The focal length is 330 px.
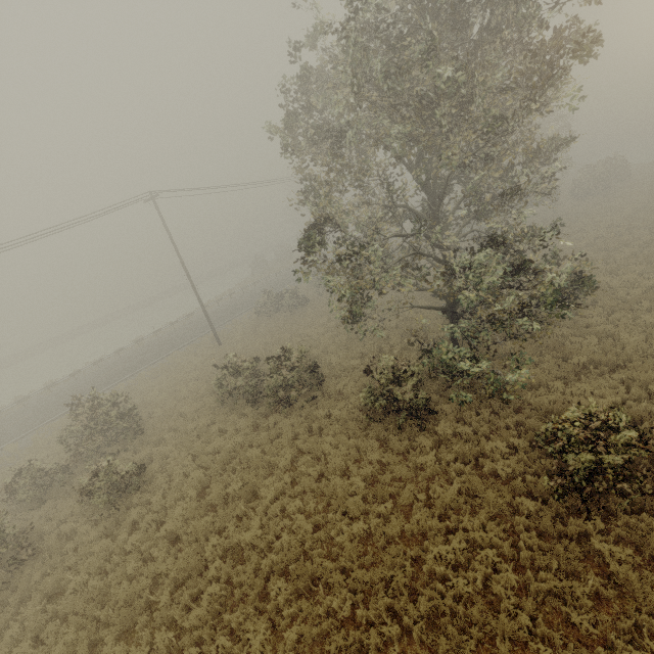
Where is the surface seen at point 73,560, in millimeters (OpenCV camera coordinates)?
(-8645, 7950, 11133)

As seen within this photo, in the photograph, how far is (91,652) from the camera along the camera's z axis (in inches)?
338

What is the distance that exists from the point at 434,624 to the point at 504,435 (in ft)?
18.0

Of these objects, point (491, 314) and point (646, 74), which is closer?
point (491, 314)

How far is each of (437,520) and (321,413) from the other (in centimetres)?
659

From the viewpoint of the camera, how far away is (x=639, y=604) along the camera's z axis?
6.35 meters

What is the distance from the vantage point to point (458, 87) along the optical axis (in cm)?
791

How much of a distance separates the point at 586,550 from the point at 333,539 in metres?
6.06

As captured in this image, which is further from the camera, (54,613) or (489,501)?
(54,613)

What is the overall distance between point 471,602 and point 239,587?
5.95 meters

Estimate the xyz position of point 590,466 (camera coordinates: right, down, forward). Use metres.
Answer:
(6.06, 3.21, 7.53)

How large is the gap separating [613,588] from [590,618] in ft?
3.03

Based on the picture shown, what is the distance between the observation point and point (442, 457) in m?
10.3

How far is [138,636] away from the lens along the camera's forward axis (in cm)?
861

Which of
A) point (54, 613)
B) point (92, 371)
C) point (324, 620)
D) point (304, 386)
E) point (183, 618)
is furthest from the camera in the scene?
point (92, 371)

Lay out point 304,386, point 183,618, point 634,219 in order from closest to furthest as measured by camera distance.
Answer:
point 183,618 < point 304,386 < point 634,219

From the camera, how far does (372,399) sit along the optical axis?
1206 centimetres

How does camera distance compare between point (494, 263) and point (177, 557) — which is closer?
point (494, 263)

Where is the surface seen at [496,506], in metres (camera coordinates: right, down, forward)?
(4.43, 4.70, 8.56)

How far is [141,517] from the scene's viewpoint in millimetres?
12062
